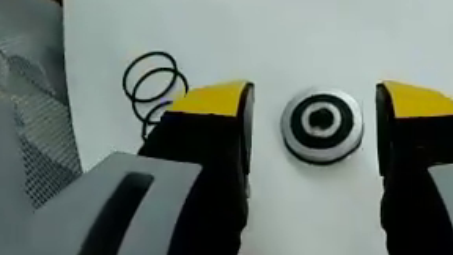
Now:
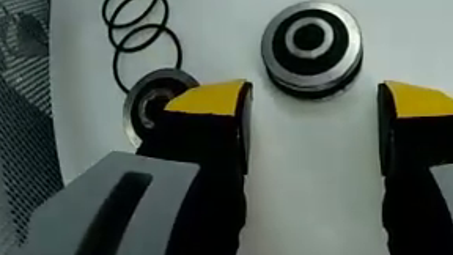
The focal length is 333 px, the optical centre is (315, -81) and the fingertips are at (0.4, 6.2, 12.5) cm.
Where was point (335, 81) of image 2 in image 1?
[343, 152]
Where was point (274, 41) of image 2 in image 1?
[292, 120]
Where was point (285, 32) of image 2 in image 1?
[301, 113]
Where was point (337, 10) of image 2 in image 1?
[344, 95]
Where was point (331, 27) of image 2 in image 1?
[339, 111]
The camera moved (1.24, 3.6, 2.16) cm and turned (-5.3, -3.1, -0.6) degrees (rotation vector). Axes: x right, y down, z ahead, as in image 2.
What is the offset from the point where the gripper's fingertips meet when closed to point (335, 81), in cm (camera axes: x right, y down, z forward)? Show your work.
Match in image 1: (343, 152)
Lens distortion: too large to triangulate
Depth by eye: about 11.7 cm
Right of the camera: about 0.8 cm
Down from the camera: about 6.2 cm
From the fingertips = (right, down, depth) - fingertips = (0.8, 6.2, 11.7) - (0.4, 6.2, 12.5) = (0.4, 0.0, -0.8) cm
If I closed now, would that point be between the fingertips? yes
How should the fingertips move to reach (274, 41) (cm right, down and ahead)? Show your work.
Match in image 1: (292, 120)
Lens distortion: too large to triangulate
Depth by eye: about 13.1 cm
Right of the camera: about -1.7 cm
Down from the camera: about 5.1 cm
From the fingertips = (right, down, depth) - fingertips = (-1.7, 5.1, 13.1) - (0.4, 6.2, 12.5) = (-2.1, -1.1, 0.6) cm
If I closed now, would that point be between the fingertips? maybe
